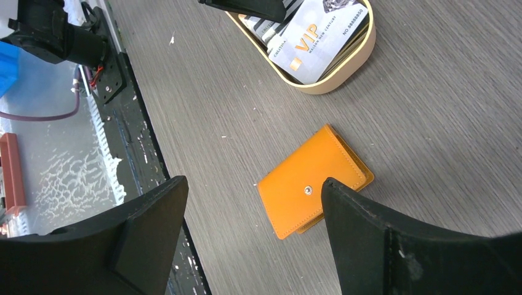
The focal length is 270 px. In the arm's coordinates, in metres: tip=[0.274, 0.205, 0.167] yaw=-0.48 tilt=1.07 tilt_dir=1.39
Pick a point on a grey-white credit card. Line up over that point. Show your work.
Grey-white credit card: pixel (327, 19)
Spot straight below the gripper: (314, 182)
Offset right in the picture ≈ 0.021 m
Offset up in the picture ≈ 0.151 m
Picture right, in the arm's axes = (cos(yaw), sin(yaw)) = (cos(-0.48), sin(-0.48)) = (0.887, -0.462)
Picture up, in the arm's axes = (-sin(yaw), cos(yaw)) = (0.462, 0.887)
Move = offset right · picture right + offset up · picture up = 0.021 · (0.887, -0.462) + 0.151 · (0.462, 0.887) = (0.088, 0.124) m
New position = tip + move = (0.274, 0.205) + (0.088, 0.124) = (0.362, 0.329) m
Length of the move = √(0.088² + 0.124²) = 0.152 m
Lined up already (within 0.02 m)? 0.152 ≥ 0.02, so no
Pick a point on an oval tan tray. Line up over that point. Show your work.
Oval tan tray: pixel (325, 85)
Spot straight below the gripper: (314, 182)
Offset right in the picture ≈ 0.014 m
Offset up in the picture ≈ 0.093 m
Picture right, in the arm's axes = (cos(yaw), sin(yaw)) = (cos(-0.48), sin(-0.48)) = (0.887, -0.462)
Picture up, in the arm's axes = (-sin(yaw), cos(yaw)) = (0.462, 0.887)
Move = offset right · picture right + offset up · picture up = 0.014 · (0.887, -0.462) + 0.093 · (0.462, 0.887) = (0.055, 0.076) m
New position = tip + move = (0.274, 0.205) + (0.055, 0.076) = (0.329, 0.281) m
Length of the move = √(0.055² + 0.076²) = 0.094 m
Lined up already (within 0.02 m)? 0.094 ≥ 0.02, so no
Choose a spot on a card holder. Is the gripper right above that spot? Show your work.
Card holder: pixel (323, 159)
Spot straight below the gripper: (314, 182)
Offset right in the picture ≈ 0.008 m
Offset up in the picture ≈ 0.022 m
Picture right, in the arm's axes = (cos(yaw), sin(yaw)) = (cos(-0.48), sin(-0.48)) = (0.887, -0.462)
Picture up, in the arm's axes = (-sin(yaw), cos(yaw)) = (0.462, 0.887)
Move = offset right · picture right + offset up · picture up = 0.008 · (0.887, -0.462) + 0.022 · (0.462, 0.887) = (0.017, 0.016) m
New position = tip + move = (0.274, 0.205) + (0.017, 0.016) = (0.291, 0.221) m
Length of the move = √(0.017² + 0.016²) = 0.023 m
Lined up (within 0.02 m)? 0.023 ≥ 0.02, so no
